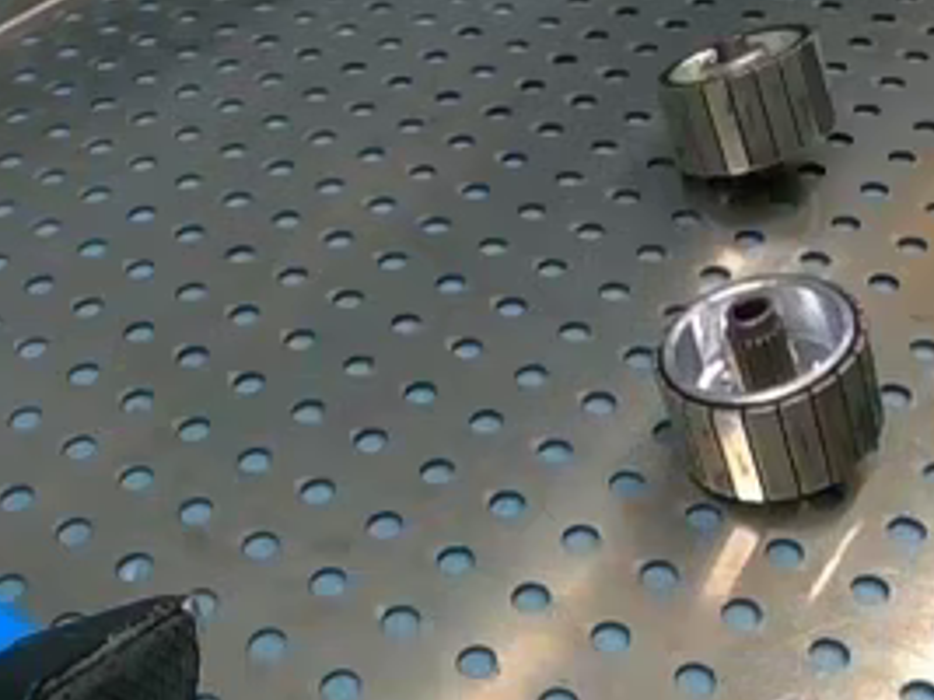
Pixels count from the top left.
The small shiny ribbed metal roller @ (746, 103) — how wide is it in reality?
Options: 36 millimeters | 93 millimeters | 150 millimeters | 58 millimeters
36 millimeters
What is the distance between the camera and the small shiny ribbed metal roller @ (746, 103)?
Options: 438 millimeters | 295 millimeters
295 millimeters
